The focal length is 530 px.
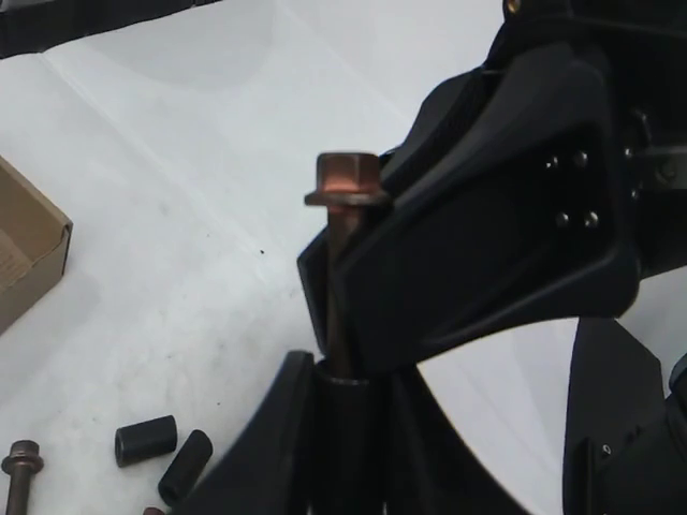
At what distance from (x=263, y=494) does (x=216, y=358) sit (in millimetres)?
261

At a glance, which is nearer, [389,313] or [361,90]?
[389,313]

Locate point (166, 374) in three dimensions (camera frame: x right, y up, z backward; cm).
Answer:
(-10.1, -8.0, -30.5)

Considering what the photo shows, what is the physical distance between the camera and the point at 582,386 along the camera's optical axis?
0.454 meters

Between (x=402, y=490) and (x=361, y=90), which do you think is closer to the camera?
(x=402, y=490)

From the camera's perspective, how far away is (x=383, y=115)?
0.524m

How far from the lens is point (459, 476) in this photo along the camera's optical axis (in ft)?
0.257

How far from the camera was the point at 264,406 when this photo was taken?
3.69 inches

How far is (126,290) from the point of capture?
324mm

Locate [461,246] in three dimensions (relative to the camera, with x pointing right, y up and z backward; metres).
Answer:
(0.024, -0.002, -0.107)

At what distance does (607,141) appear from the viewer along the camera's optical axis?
0.109 meters

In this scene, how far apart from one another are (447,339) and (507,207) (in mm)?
30

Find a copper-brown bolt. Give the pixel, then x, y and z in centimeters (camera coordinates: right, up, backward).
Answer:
(346, 180), at (0.0, 1.0, -9.9)

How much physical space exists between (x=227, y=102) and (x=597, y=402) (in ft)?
1.317

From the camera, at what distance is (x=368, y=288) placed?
0.103m

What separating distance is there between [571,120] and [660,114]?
0.023m

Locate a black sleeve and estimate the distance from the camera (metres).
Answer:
[344,430], 0.098 metres

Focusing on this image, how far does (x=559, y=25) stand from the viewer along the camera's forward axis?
12.9 centimetres

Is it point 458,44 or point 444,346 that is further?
point 458,44
